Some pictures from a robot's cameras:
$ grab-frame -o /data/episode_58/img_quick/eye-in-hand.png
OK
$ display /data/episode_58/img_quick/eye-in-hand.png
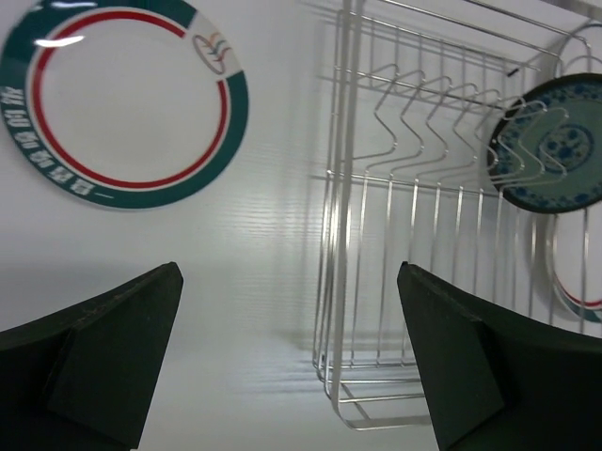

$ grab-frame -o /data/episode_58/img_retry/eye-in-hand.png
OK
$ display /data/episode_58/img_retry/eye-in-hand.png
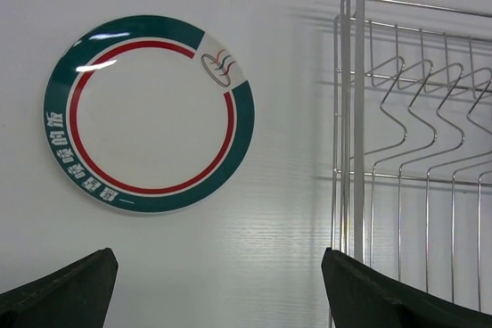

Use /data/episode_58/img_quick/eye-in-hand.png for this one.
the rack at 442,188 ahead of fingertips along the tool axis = 22.9 cm.
